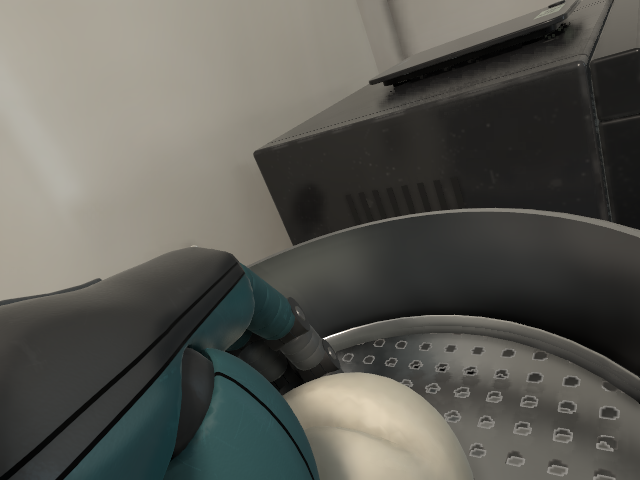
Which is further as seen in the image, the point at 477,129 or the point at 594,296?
the point at 477,129

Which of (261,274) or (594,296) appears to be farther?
(261,274)

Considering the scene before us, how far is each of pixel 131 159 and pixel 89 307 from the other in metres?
0.427

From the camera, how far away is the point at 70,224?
1.342 ft

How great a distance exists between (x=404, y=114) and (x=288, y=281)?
0.616 feet

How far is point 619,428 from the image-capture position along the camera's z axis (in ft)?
0.609

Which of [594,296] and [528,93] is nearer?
[594,296]

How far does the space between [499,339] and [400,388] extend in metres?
0.123

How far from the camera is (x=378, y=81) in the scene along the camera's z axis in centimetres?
53.6

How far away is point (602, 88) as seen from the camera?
304mm

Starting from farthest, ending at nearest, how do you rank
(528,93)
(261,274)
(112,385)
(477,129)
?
(477,129)
(528,93)
(261,274)
(112,385)

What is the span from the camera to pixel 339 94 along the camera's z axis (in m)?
0.768

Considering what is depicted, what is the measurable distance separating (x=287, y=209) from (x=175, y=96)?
179mm

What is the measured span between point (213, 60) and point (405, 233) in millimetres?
403

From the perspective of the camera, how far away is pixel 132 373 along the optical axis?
69 mm

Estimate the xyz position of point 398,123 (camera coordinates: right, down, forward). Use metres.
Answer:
(0.068, -0.102, 0.393)

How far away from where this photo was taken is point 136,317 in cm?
7.8

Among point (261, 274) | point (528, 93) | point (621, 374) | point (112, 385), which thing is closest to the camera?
point (112, 385)

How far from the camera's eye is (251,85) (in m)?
0.604

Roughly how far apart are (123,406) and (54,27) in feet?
1.515

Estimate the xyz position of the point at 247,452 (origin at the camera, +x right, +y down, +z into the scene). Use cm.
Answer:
(-1.3, 3.9, 8.3)

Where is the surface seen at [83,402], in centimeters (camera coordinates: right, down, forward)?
(-3.2, 2.2, 6.0)

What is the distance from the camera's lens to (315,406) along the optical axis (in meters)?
0.155
